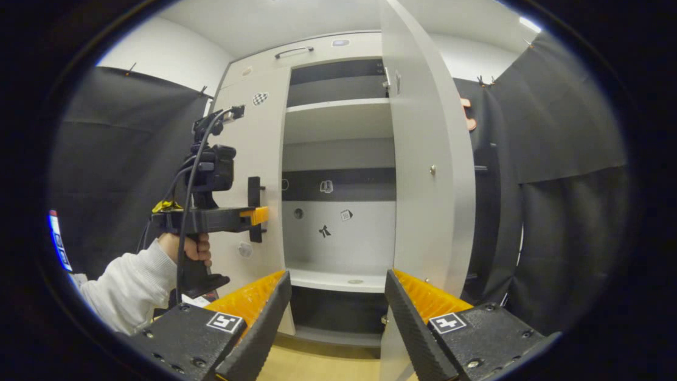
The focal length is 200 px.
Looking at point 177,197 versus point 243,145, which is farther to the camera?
point 177,197

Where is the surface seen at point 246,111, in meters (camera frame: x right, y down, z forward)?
(-0.233, -0.231, 0.420)

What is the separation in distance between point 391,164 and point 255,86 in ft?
1.532

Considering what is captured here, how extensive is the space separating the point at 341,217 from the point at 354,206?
0.058 metres

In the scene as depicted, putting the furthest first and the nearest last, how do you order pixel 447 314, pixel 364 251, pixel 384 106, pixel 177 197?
pixel 177 197 → pixel 364 251 → pixel 384 106 → pixel 447 314

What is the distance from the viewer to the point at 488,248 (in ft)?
2.381

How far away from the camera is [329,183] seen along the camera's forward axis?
610mm

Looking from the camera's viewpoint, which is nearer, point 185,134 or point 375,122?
point 375,122

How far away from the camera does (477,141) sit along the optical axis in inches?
30.80

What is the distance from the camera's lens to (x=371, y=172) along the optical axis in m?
0.581

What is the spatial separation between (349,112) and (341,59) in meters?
0.171

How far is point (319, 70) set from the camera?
1.378 ft

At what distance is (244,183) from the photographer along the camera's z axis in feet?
1.332

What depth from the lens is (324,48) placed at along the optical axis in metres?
0.389

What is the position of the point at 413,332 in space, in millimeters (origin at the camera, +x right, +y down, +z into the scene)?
(38, 80, 69)

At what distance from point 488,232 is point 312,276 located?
851mm

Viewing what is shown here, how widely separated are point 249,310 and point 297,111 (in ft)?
1.370

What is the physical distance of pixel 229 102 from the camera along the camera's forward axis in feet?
1.428

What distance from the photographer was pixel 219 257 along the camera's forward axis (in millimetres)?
418

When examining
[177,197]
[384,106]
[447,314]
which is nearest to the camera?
[447,314]

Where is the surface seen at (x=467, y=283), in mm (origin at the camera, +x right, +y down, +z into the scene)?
(669, 537, 739)

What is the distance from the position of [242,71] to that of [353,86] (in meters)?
0.346
